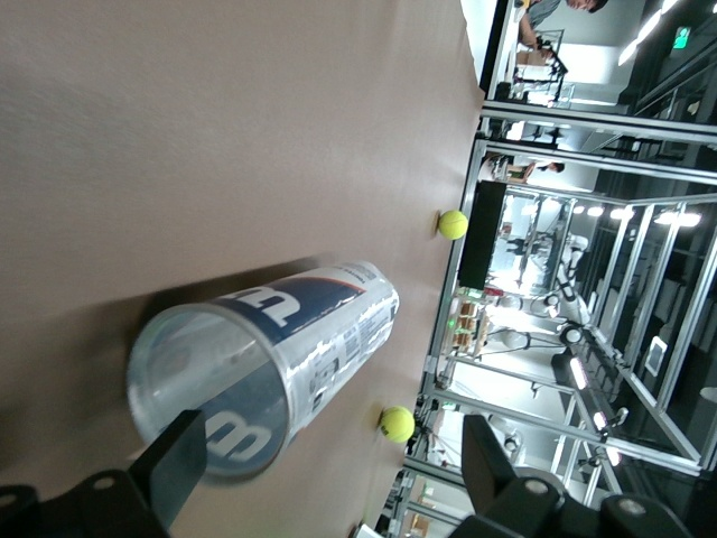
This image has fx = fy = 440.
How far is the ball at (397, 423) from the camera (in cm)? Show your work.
True size ≈ 6.8 cm
Endpoints: (397, 406), (397, 442)
Size in the image = 442 − 406 = 36 px
Depth = focal length × true size ÷ size in the image = 440 × 6.8 ÷ 36 = 83.1 cm
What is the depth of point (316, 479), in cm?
49.2
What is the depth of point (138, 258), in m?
0.17
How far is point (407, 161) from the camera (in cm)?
58.0
